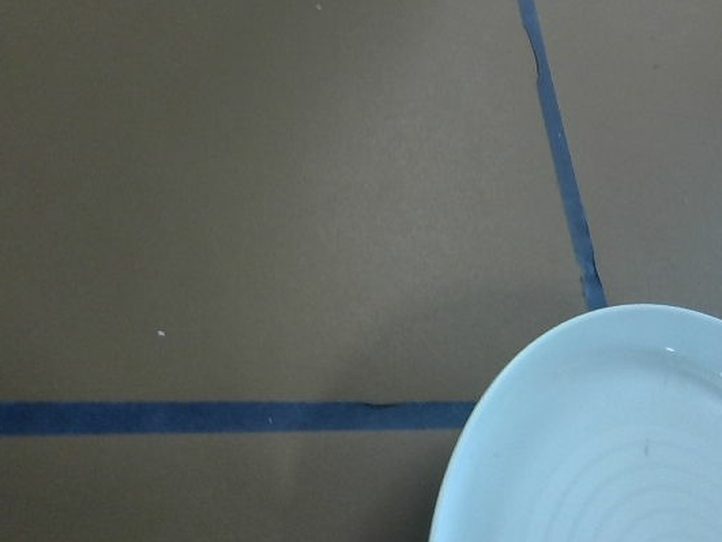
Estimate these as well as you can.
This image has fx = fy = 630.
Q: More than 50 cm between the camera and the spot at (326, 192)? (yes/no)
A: No.
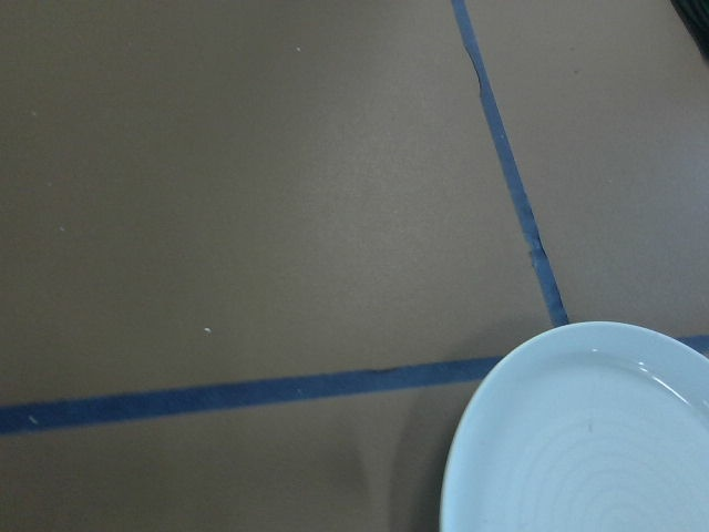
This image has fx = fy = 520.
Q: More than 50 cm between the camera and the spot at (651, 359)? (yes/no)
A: No.
